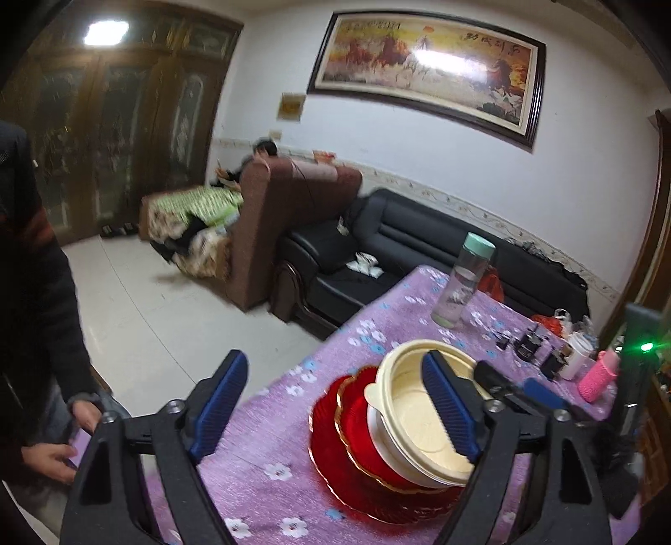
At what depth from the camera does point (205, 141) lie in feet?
8.139

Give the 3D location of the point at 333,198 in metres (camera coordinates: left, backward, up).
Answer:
(0.011, -1.657, 0.557)

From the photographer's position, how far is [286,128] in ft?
6.926

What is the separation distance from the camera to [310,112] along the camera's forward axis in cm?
194.3

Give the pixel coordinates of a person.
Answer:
(38, 336)

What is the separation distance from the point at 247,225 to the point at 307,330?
0.722 m

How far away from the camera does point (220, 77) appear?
6.870 ft

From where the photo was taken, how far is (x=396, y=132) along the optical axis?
1.669 metres

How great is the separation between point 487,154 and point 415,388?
71.46 inches

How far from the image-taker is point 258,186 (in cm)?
116.7

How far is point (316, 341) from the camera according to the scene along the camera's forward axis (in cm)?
150.4

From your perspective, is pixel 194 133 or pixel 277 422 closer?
pixel 277 422

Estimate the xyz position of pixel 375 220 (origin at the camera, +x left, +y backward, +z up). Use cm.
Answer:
(-27.0, -168.4, 41.5)

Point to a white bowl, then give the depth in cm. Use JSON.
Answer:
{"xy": [380, 436], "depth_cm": 16.8}

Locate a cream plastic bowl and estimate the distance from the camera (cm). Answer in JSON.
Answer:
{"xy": [424, 424], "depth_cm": 20.7}

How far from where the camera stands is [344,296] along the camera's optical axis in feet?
4.207

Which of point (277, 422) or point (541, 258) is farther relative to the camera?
point (541, 258)

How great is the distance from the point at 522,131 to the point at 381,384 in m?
1.966

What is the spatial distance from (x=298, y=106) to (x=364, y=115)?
689mm

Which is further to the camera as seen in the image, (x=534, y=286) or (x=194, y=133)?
(x=194, y=133)
